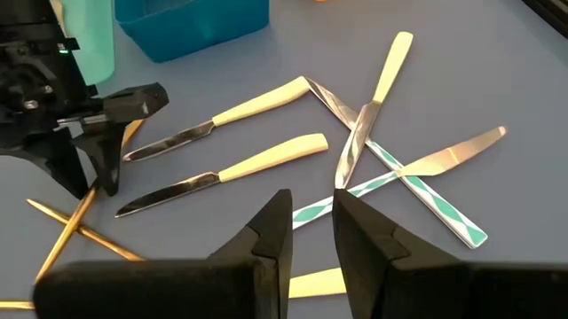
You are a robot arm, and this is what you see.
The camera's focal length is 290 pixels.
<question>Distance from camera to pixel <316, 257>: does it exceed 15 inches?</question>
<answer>No.</answer>
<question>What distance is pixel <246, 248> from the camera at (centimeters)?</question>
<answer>I'd say 6.4 centimeters.</answer>
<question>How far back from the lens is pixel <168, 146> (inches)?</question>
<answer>The depth is 12.2 inches.</answer>
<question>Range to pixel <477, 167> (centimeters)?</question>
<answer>Maybe 25.7 centimeters.</answer>
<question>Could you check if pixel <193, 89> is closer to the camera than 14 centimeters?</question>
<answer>No.</answer>
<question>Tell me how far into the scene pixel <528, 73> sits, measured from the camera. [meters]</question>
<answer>Estimated at 0.299 meters.</answer>
